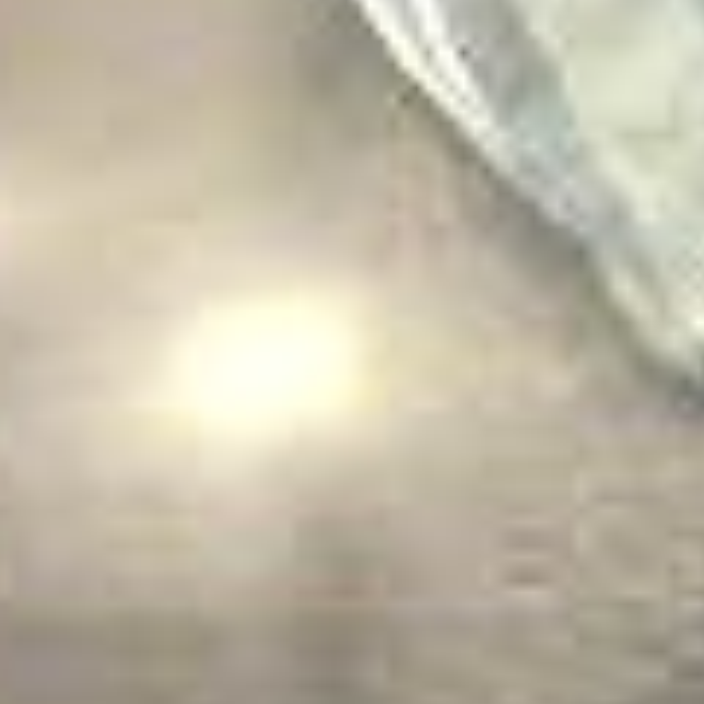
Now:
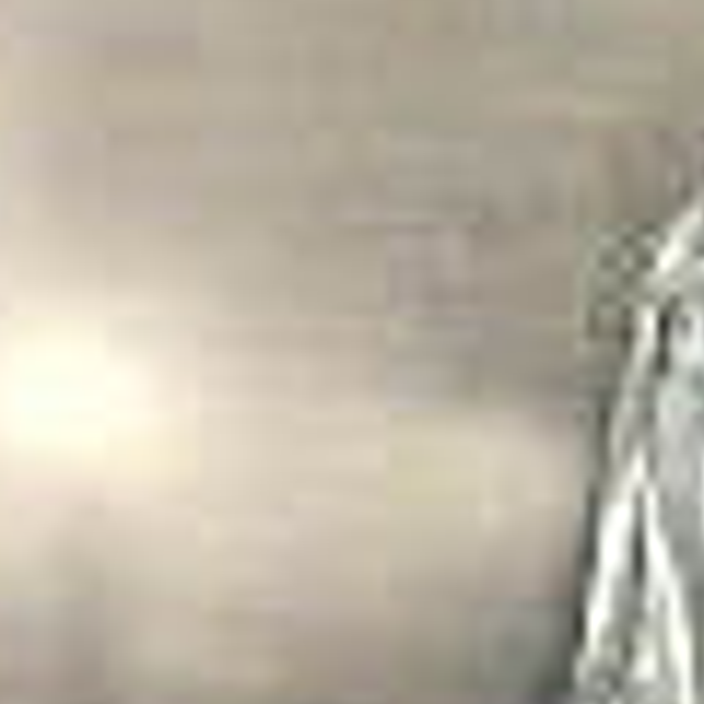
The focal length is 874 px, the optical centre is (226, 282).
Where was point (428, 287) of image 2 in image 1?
out of view
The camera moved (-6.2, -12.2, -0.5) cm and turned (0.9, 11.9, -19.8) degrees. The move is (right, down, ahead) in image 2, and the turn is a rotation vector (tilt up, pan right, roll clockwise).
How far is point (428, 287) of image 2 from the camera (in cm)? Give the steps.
In image 1: out of view, so can't triangulate
Depth by eye ≈ 18.3 cm
